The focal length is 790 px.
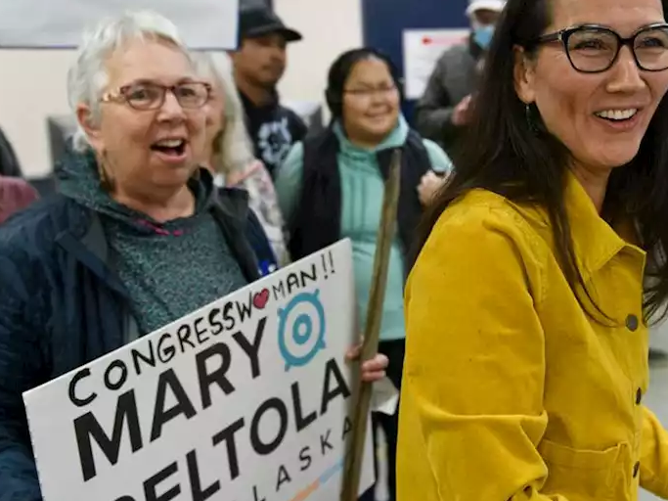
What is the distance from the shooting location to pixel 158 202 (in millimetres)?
1338

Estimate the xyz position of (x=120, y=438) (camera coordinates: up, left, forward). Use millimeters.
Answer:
(-247, 277, 1105)

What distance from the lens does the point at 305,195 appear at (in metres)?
2.32

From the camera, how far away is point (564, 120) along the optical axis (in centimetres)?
89

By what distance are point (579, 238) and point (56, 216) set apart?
0.77m

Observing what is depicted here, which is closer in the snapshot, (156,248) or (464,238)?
(464,238)

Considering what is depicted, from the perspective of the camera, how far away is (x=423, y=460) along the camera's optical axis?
3.07ft

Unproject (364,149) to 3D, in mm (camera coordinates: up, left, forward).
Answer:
(300, -91, 2329)

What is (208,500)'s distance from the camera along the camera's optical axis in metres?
1.26

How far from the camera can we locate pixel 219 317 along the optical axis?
1.24m

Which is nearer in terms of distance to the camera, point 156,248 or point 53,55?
point 156,248

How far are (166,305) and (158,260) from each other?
0.25 feet

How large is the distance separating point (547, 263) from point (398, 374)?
159 cm

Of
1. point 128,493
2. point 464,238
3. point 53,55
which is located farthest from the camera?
point 53,55

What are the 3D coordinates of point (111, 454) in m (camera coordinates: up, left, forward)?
(-0.26, 0.28, 1.09)

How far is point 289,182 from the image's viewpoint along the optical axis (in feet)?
7.92

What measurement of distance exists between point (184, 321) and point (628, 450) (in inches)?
24.8

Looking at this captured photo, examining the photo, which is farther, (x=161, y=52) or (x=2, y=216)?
(x=2, y=216)

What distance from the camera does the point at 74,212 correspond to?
123 centimetres

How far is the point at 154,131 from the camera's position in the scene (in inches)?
49.0

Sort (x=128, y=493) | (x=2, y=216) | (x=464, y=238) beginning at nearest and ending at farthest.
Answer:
(x=464, y=238), (x=128, y=493), (x=2, y=216)

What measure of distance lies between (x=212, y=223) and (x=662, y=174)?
764 millimetres

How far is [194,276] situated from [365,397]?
0.45 metres
